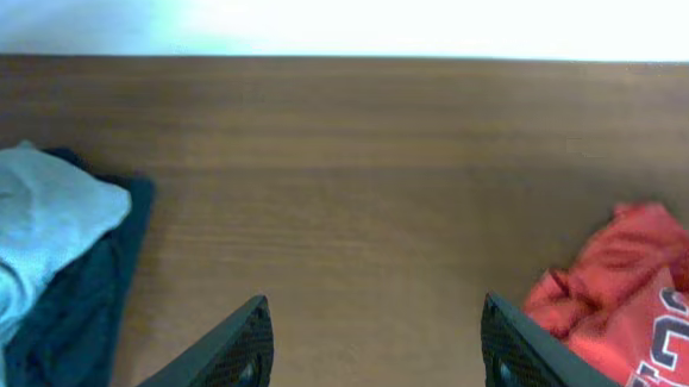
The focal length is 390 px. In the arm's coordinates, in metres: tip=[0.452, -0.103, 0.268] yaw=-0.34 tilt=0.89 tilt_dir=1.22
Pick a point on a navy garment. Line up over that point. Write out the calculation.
Navy garment: pixel (62, 345)
Going straight down, the gripper lands at: (372, 344)
Offset right in the picture ≈ -0.247 m
Offset up in the picture ≈ -0.006 m
Picture right, in the arm's axes = (cos(yaw), sin(yaw)) = (cos(-0.34), sin(-0.34)) = (0.943, -0.333)
Picture up, in the arm's axes = (-sin(yaw), cos(yaw)) = (0.333, 0.943)
Move = offset right × picture right + offset up × picture up = -0.247 × (0.943, -0.333) + (-0.006) × (0.333, 0.943) = (-0.235, 0.077) m
New position = tip + move = (0.452, -0.103) + (-0.235, 0.077) = (0.217, -0.026) m
Length of the move = √((-0.235)² + 0.077²) = 0.247 m
Lined up to begin with (within 0.02 m)? 0.247 ≥ 0.02, so no
